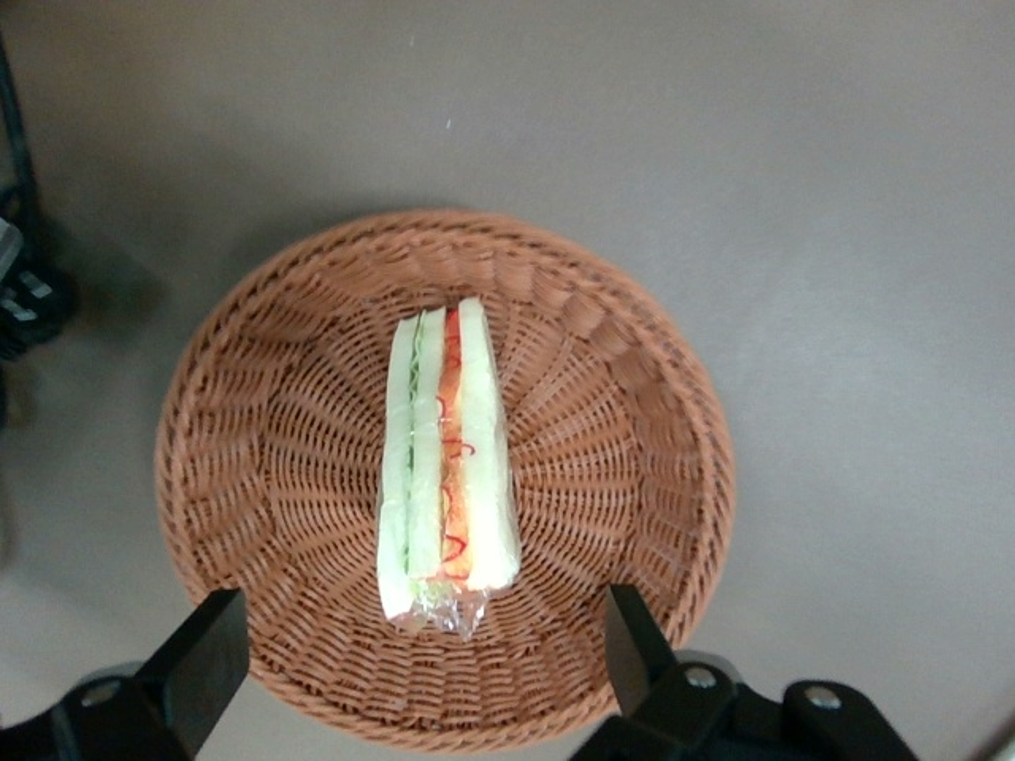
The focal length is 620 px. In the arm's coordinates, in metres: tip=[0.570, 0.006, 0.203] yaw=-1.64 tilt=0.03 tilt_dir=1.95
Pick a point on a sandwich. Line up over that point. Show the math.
Sandwich: pixel (451, 460)
Going straight down, the gripper lands at: (488, 471)
Gap right in the picture ≈ -0.015 m
Gap up in the picture ≈ 0.004 m
Picture right, in the arm's axes = (cos(yaw), sin(yaw)) = (cos(-1.64), sin(-1.64)) = (-0.069, -0.998)
Picture up, in the arm's axes = (-sin(yaw), cos(yaw)) = (0.998, -0.069)
Move = gap right · picture right + gap up · picture up = -0.015 · (-0.069, -0.998) + 0.004 · (0.998, -0.069) = (0.005, 0.015) m
Target = tip + move = (0.570, 0.006) + (0.005, 0.015) = (0.575, 0.021) m
Length of the move = √(0.005² + 0.015²) = 0.016 m
Lined up before moving (within 0.02 m)? 0.016 < 0.02, so yes
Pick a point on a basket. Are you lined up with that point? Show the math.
Basket: pixel (286, 476)
Going straight down, the gripper lands at: (488, 471)
Gap right in the picture ≈ -0.121 m
Gap up in the picture ≈ -0.030 m
Picture right, in the arm's axes = (cos(yaw), sin(yaw)) = (cos(-1.64), sin(-1.64)) = (-0.069, -0.998)
Picture up, in the arm's axes = (-sin(yaw), cos(yaw)) = (0.998, -0.069)
Move = gap right · picture right + gap up · picture up = -0.121 · (-0.069, -0.998) + (-0.030) · (0.998, -0.069) = (-0.022, 0.123) m
Target = tip + move = (0.570, 0.006) + (-0.022, 0.123) = (0.548, 0.129) m
Length of the move = √((-0.022)² + 0.123²) = 0.125 m
Lined up (within 0.02 m)? 0.125 ≥ 0.02, so no
